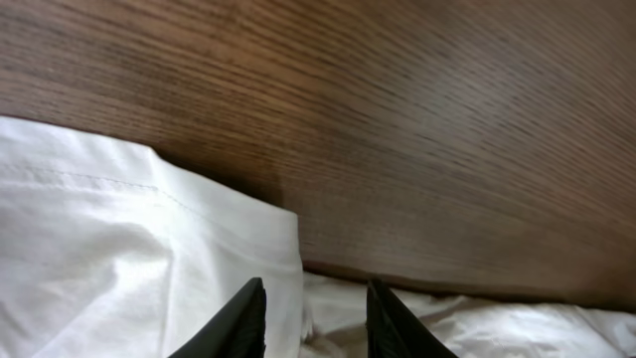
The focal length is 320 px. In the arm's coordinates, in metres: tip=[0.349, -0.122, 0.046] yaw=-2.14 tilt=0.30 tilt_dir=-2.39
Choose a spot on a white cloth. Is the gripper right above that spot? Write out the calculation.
White cloth: pixel (135, 243)
Going straight down, the gripper lands at: (280, 194)
Gap right in the image: about -0.062 m
Gap up in the image: about -0.013 m
Image right, in the arm's axes = (cos(yaw), sin(yaw)) = (cos(-2.14), sin(-2.14)) = (-0.539, -0.842)
Image up, in the arm's axes = (-sin(yaw), cos(yaw)) = (0.842, -0.539)
Move = gap right * image right + gap up * image up = -0.062 * (-0.539, -0.842) + (-0.013) * (0.842, -0.539) = (0.022, 0.059) m
Goal = tip + move = (0.349, -0.122) + (0.022, 0.059) = (0.371, -0.063) m
Length of the move = sqrt(0.022^2 + 0.059^2) = 0.063 m
Lined up (within 0.02 m)? 0.063 >= 0.02, so no
